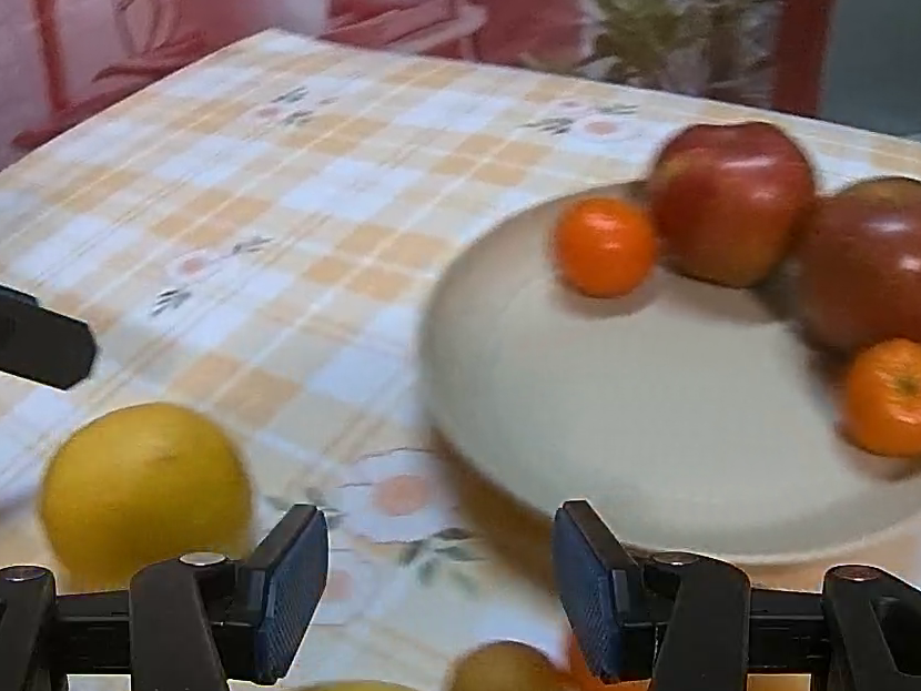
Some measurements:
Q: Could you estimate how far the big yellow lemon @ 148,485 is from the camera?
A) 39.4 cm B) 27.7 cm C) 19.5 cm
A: C) 19.5 cm
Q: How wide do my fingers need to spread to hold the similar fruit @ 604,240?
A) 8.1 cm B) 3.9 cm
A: B) 3.9 cm
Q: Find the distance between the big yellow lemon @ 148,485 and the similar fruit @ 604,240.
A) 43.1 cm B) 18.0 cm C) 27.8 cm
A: B) 18.0 cm
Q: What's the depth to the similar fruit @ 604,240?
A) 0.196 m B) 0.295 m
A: B) 0.295 m
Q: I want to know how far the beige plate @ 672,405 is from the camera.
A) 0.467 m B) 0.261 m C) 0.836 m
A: B) 0.261 m
